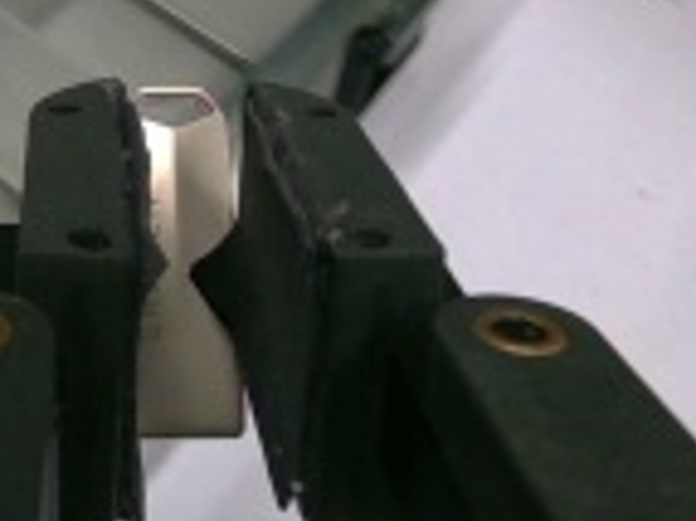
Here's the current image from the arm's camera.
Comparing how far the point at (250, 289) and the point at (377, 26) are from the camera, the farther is the point at (377, 26).
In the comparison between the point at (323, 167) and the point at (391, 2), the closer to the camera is the point at (323, 167).
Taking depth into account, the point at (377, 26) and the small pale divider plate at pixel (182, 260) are 0.085 metres apart.
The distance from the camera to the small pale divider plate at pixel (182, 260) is 0.097 metres.
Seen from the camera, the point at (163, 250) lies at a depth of 0.096 metres.
